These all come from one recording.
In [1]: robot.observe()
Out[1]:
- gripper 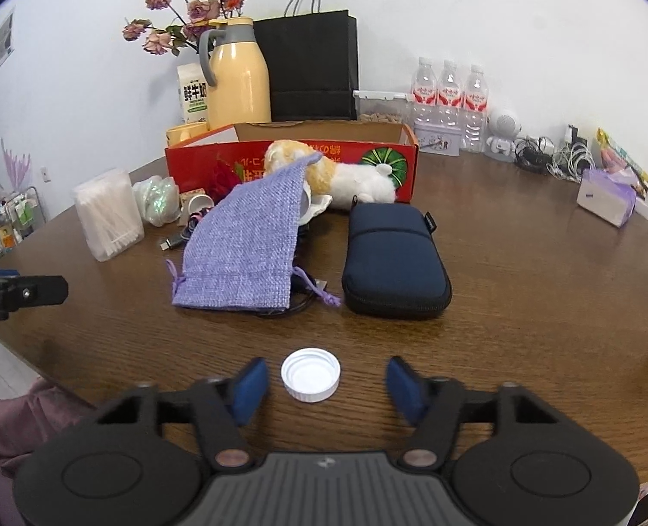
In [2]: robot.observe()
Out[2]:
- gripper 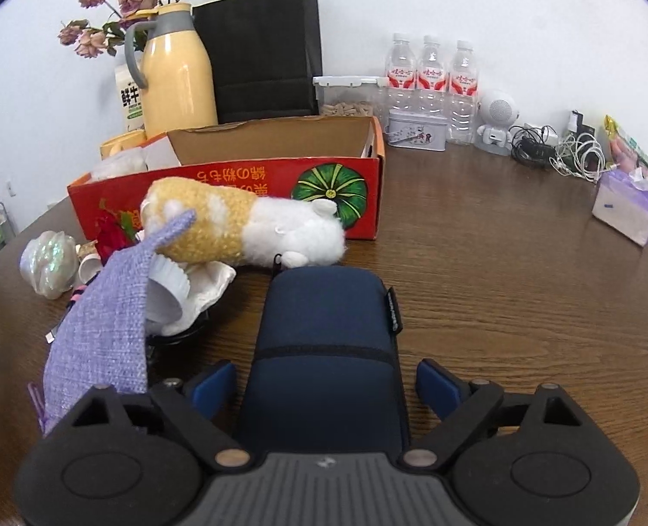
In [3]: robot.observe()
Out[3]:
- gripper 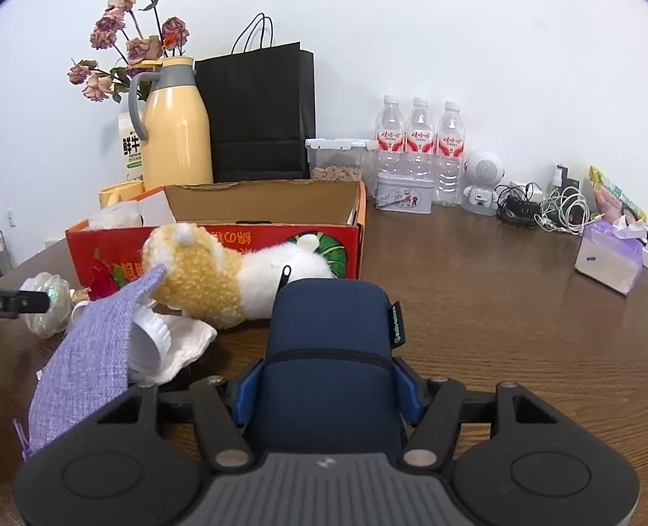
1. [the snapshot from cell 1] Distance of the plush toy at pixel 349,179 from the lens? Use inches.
12.2 inches
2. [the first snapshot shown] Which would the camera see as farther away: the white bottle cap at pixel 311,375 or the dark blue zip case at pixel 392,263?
the dark blue zip case
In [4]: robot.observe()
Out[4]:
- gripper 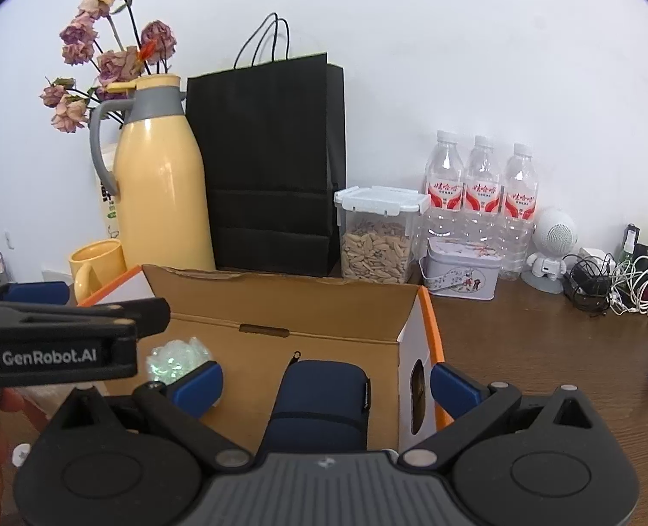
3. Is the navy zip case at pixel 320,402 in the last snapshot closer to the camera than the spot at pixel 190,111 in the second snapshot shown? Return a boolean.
true
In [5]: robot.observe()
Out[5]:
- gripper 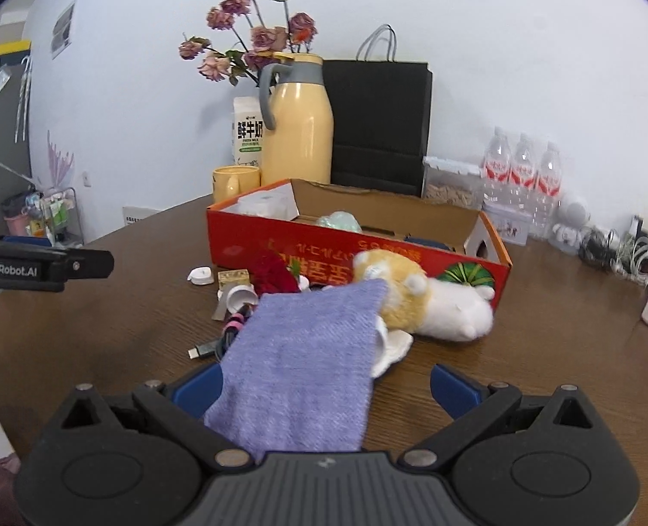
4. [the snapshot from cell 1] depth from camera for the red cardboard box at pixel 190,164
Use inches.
15.2 inches
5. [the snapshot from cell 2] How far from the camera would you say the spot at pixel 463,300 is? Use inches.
8.0 inches
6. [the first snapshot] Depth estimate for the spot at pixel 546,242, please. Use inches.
11.9 inches
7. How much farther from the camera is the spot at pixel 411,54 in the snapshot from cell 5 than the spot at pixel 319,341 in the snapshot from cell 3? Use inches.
19.4 inches
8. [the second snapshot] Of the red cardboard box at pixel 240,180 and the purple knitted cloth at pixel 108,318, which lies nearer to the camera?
the purple knitted cloth
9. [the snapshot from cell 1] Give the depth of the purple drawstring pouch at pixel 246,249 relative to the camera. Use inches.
8.6 inches
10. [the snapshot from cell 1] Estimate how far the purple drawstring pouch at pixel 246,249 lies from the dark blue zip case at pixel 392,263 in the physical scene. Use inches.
3.9 inches
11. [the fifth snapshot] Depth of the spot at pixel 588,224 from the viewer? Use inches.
21.5 inches
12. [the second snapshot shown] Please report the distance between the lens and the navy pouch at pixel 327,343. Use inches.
4.9 inches
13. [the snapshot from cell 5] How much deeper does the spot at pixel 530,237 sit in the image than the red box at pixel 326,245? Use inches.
11.8 inches
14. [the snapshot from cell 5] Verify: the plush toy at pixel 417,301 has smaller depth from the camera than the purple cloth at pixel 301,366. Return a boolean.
false
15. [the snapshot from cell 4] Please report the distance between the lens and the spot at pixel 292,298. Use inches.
12.8 inches
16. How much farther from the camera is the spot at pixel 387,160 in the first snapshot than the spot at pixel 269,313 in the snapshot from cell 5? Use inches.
5.1 inches
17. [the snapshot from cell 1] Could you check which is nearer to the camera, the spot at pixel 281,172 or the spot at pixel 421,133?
the spot at pixel 281,172
